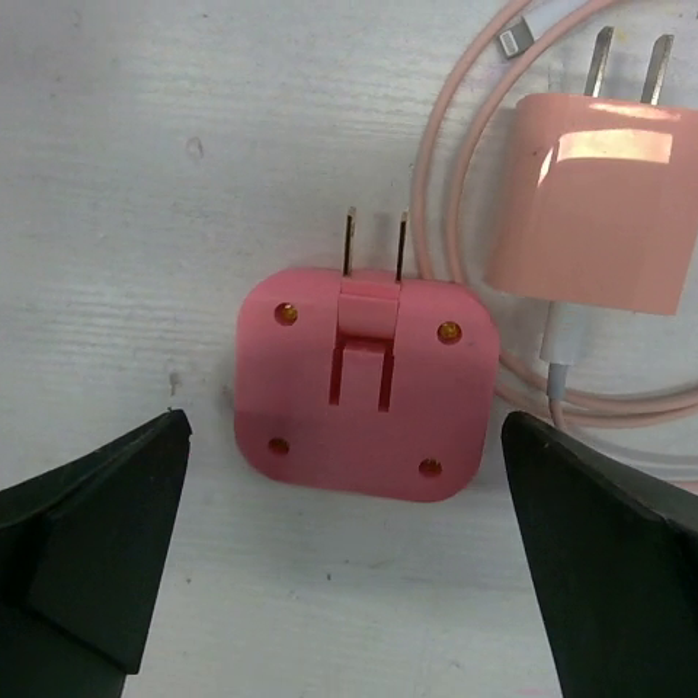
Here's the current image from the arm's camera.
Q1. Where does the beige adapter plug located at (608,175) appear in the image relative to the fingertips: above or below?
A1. above

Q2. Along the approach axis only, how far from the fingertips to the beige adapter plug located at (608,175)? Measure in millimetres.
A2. 22 mm

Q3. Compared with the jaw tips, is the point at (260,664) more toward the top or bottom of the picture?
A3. bottom

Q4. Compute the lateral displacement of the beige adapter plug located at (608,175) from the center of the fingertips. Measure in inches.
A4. right 2.1 in

